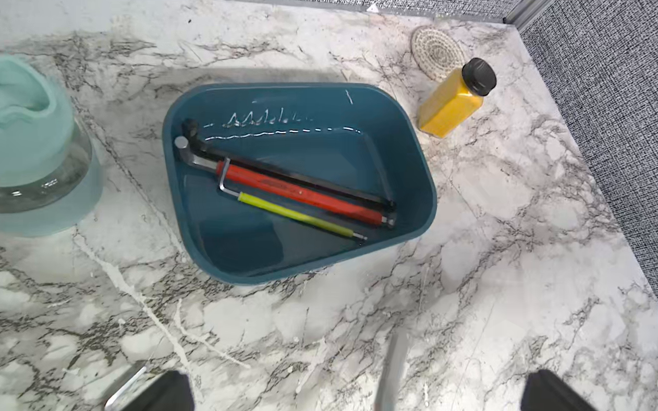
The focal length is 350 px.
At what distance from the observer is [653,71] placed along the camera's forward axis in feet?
1.76

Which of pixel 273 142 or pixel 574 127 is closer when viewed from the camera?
pixel 273 142

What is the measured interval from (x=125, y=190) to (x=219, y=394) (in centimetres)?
17.2

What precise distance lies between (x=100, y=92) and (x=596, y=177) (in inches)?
31.00

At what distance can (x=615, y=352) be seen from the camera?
474 mm

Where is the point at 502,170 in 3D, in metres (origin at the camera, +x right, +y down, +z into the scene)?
(0.262, -0.049, 0.506)

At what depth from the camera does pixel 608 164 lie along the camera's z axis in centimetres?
61.6

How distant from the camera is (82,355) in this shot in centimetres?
26.1

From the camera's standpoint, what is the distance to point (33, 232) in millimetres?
256

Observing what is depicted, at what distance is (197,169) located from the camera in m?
0.33

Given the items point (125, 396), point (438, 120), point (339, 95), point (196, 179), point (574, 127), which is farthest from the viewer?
point (574, 127)

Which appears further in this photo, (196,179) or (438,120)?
(438,120)

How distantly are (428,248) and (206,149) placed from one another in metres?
0.26

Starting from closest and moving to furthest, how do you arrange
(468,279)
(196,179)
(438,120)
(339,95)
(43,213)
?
(43,213) < (196,179) < (339,95) < (468,279) < (438,120)

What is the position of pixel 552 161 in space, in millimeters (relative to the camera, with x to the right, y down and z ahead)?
(380, -71, 567)

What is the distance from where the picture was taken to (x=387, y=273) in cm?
37.4

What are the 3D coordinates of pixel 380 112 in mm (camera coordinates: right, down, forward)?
(59, -97, 383)

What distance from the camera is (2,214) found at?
22.3 cm

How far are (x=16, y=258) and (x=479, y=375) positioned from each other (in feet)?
1.40

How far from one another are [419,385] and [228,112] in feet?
1.01

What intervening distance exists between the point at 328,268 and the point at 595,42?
643 millimetres

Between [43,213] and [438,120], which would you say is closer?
[43,213]

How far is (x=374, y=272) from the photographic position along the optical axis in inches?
14.52
